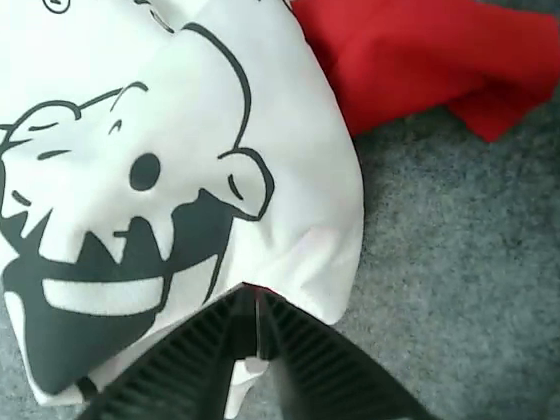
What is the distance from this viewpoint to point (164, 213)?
0.436 feet

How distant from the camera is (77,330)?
117 mm

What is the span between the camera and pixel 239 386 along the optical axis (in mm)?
222

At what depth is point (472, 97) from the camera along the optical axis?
188 mm

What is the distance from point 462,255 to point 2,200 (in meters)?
0.186

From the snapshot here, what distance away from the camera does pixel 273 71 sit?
0.147m

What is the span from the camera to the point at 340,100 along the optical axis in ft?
0.589

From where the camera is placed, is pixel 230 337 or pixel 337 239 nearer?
pixel 230 337

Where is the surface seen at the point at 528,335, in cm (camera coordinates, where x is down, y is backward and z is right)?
(5.9, -21.2, 11.7)

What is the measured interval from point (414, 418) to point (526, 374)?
0.168 m

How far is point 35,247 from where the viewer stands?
0.125 meters

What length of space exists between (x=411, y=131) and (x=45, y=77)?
0.498 feet

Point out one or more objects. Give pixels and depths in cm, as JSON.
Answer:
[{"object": "red shirt", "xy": [432, 52], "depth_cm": 16.3}, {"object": "white shirt", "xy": [163, 162], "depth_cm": 13.3}]

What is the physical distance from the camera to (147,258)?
12.8 centimetres

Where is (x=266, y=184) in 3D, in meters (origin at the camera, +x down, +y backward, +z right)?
(-0.009, -0.151, -0.005)

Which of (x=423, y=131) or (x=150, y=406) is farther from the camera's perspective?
(x=423, y=131)

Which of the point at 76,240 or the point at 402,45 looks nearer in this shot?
the point at 76,240
